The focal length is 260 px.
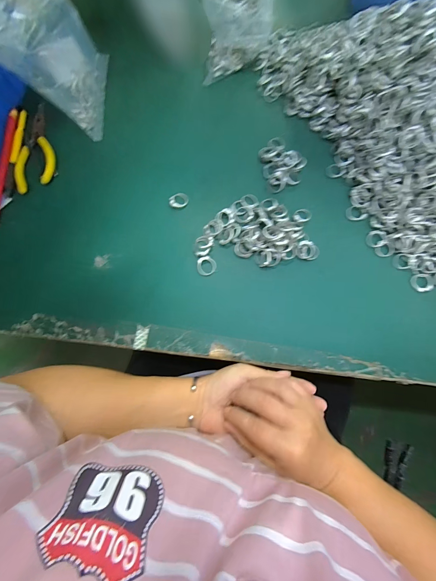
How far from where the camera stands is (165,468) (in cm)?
18.6

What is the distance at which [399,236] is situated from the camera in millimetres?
322

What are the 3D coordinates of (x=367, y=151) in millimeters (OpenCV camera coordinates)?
(189, -175, 334)

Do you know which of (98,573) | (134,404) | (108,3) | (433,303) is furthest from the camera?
(108,3)

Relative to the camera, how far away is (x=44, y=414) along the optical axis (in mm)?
229

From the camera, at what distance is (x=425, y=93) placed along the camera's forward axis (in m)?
0.300

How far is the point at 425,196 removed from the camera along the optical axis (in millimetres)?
313

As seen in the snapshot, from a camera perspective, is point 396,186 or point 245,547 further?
point 396,186

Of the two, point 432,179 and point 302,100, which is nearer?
point 432,179

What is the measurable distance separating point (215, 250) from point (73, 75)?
31.3cm

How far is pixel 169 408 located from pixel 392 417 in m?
0.978

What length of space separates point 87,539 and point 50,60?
0.506 metres

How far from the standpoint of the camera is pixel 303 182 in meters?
0.355

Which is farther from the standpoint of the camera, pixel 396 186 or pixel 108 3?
pixel 108 3

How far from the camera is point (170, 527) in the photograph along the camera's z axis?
156 mm

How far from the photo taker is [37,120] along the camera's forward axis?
363mm

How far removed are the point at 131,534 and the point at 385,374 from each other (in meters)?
0.288

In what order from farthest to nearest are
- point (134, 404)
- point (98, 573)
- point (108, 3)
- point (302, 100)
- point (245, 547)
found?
point (108, 3)
point (302, 100)
point (134, 404)
point (245, 547)
point (98, 573)

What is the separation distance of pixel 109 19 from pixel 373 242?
521mm

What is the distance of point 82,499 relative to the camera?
15.2cm

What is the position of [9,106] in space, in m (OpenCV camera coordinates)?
(-0.270, -0.237, 0.342)

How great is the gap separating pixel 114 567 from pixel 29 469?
0.072 m

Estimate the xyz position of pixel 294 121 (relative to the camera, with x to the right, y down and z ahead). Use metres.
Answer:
(0.109, -0.240, 0.376)
